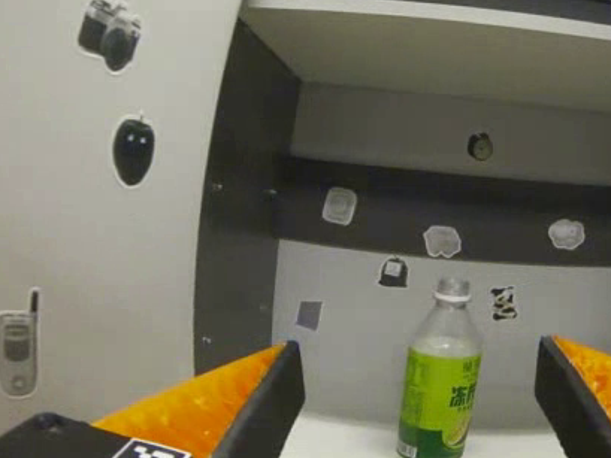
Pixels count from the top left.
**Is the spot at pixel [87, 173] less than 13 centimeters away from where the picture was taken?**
no

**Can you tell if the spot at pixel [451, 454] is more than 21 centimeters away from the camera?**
yes

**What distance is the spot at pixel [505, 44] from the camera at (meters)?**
0.339 meters

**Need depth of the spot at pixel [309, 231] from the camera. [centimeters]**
58.3 centimeters

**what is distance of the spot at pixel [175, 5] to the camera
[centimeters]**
25.2 centimeters

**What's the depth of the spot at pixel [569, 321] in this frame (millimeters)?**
521 millimeters

